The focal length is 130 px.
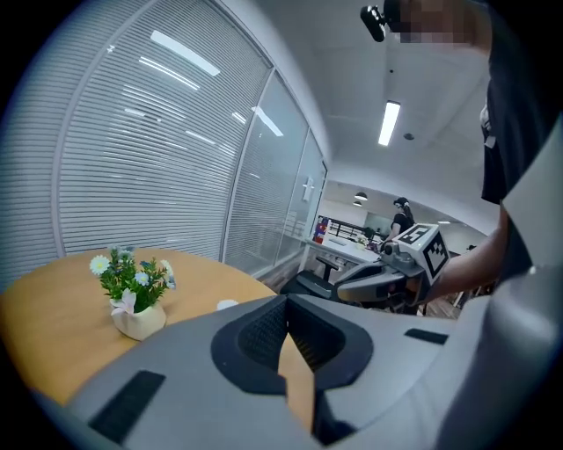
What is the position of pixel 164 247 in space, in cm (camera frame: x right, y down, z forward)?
(-76.0, 13.6, 67.2)

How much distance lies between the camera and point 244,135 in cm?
94.7

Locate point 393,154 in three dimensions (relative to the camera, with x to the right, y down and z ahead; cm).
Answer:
(298.9, -197.0, 272.9)

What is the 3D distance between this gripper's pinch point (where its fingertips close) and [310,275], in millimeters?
1290

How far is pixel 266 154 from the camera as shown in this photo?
124.0cm

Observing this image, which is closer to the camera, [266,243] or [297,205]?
[266,243]

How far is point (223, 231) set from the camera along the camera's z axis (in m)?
1.080

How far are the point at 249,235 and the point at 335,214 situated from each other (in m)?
4.038

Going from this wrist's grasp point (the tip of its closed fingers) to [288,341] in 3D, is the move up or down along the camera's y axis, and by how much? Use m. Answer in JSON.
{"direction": "down", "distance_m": 0.248}

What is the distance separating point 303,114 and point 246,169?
133.6 centimetres

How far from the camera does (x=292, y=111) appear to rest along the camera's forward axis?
1.346 m

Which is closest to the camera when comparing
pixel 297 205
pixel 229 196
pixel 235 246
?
pixel 229 196

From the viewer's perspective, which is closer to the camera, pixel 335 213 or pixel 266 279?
pixel 266 279

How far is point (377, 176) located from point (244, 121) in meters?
3.621

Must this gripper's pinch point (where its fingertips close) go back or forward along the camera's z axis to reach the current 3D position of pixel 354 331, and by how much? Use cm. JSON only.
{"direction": "back", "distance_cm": 6.2}

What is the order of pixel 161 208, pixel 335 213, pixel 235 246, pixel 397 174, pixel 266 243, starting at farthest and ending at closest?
pixel 335 213, pixel 397 174, pixel 266 243, pixel 235 246, pixel 161 208

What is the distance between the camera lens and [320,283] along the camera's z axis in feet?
3.878

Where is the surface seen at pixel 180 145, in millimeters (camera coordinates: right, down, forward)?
(-601, -472, 583)

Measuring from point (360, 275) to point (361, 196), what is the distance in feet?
15.948

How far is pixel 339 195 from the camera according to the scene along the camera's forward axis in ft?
14.912

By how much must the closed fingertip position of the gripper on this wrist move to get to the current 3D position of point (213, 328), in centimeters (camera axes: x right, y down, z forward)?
(-4.6, 0.1, -5.5)

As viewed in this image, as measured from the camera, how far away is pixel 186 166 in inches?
26.07

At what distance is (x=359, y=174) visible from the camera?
10.643ft

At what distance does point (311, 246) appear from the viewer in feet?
4.900

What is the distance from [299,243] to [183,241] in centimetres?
257.0

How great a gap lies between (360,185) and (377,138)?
1333mm

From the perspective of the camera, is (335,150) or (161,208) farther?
(335,150)
